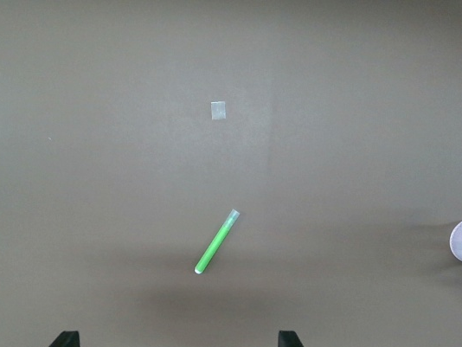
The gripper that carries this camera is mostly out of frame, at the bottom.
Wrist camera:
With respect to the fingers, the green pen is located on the right.
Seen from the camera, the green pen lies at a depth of 59 cm.
